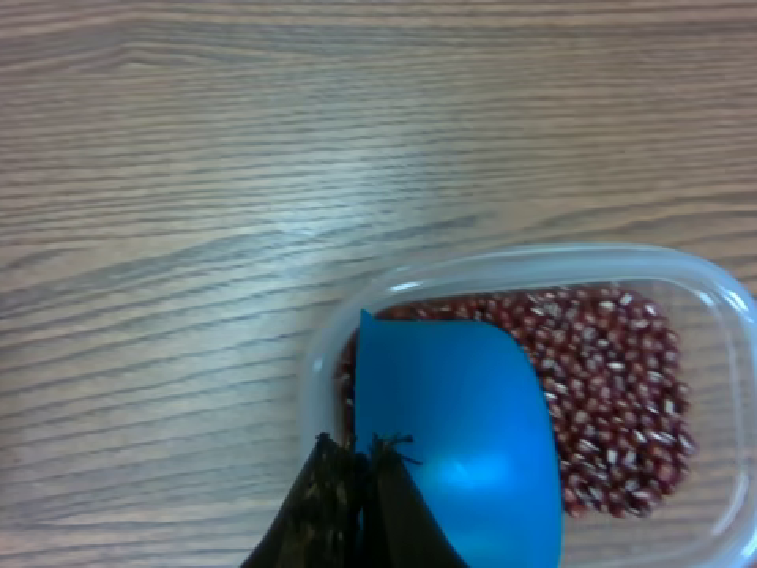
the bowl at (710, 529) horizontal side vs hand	Right.
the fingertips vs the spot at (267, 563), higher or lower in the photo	Higher.
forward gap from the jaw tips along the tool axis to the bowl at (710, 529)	4 inches.
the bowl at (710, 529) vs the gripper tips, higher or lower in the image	Lower.
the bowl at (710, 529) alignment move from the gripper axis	Right by 6 inches, then down by 5 inches.
